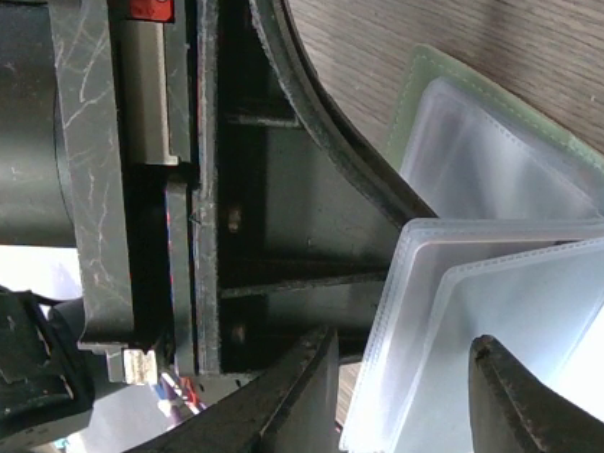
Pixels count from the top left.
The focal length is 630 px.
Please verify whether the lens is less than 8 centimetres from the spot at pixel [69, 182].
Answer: No.
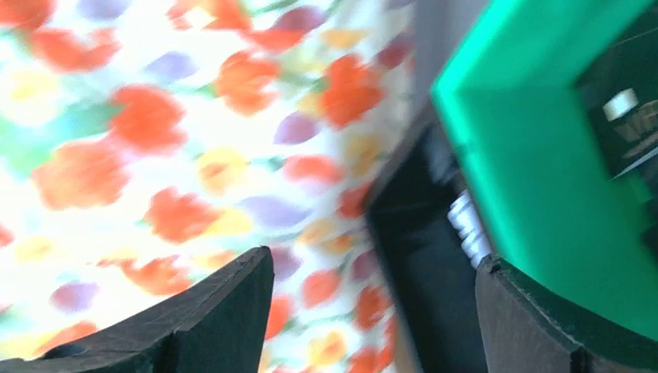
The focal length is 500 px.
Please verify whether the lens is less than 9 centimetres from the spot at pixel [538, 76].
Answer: No.
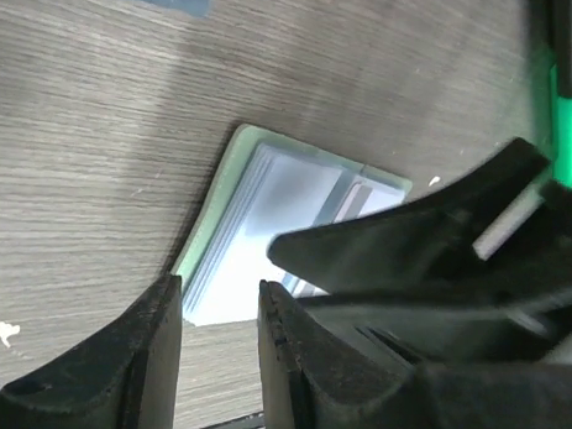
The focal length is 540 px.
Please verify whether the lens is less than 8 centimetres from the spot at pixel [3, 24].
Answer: No.
